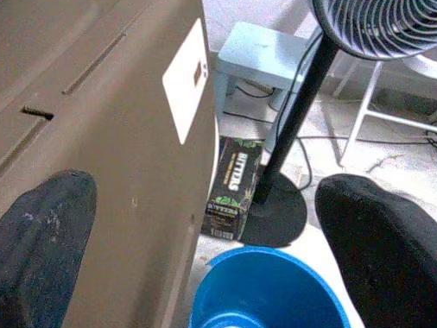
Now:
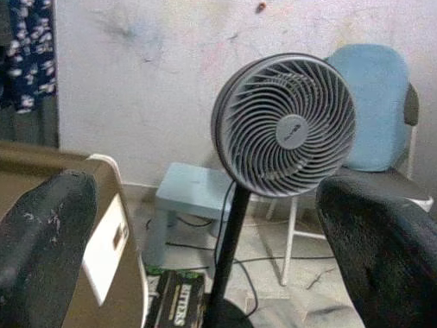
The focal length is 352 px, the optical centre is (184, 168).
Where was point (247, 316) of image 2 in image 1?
[299, 190]
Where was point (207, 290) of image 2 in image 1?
[262, 161]
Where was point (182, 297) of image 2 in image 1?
[238, 164]
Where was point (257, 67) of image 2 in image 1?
out of view
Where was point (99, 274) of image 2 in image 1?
[182, 108]
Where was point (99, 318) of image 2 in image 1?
[180, 157]
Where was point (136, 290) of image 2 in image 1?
[211, 140]
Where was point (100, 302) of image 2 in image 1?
[181, 141]
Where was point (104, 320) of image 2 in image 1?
[185, 160]
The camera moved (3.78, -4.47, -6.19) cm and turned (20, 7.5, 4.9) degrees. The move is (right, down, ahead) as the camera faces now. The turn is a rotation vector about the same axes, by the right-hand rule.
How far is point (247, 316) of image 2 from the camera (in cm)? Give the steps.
Match in image 1: (299, 190)
Lens distortion: small
Without the rotation = (299, 190) rotated by (-20, -7.5, -4.9) degrees = (264, 310)
Disparity in x = 264 - 247 = 17 px
Pixels from centre = 264 - 184 = 80 px
Depth = (focal length * move right - pixels from centre * move ahead) / disparity = (352 * 3.78 - 80 * (-6.19)) / 17 = (1330.56 - (-495.2)) / 17 = 1825.76 / 17 = 107.4 cm
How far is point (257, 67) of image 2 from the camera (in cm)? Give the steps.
Match in image 1: out of view, so can't triangulate
Depth by eye ~ 59.0 cm
